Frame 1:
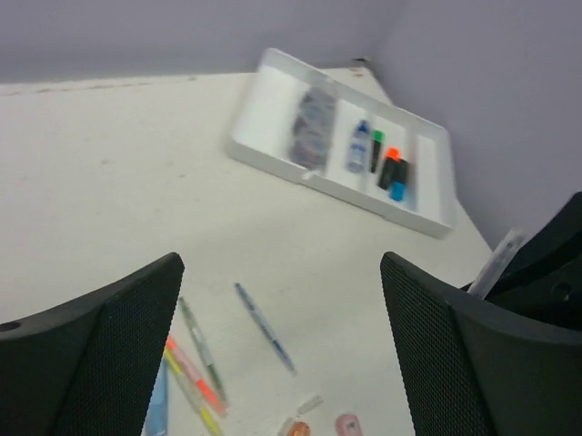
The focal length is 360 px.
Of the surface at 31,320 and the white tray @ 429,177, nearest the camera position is the surface at 31,320.
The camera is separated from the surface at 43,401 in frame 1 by 2.8 inches.
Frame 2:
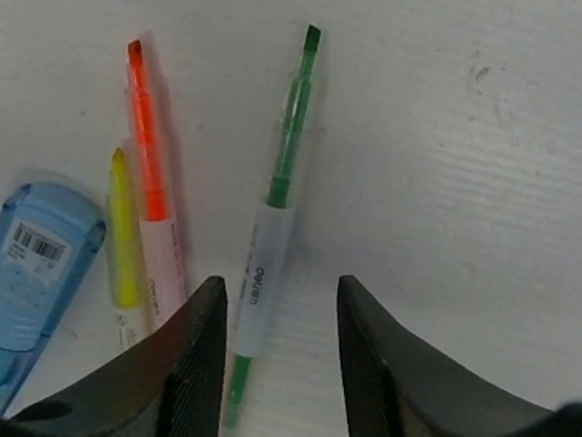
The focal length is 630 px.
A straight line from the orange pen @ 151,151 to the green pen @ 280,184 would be 1.3 inches long.
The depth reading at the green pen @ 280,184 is 6.4 inches.
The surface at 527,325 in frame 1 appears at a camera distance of 2.9 inches.
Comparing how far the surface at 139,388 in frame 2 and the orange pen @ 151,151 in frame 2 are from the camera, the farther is the orange pen @ 151,151 in frame 2.
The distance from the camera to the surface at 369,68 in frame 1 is 35.9 inches.
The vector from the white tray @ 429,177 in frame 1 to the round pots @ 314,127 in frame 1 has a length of 11.4 inches.
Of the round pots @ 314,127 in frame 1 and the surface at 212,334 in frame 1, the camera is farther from the round pots @ 314,127 in frame 1.
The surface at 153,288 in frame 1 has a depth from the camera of 4.9 inches.
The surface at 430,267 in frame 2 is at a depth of 6.9 inches.
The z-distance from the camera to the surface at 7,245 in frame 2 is 6.4 inches.
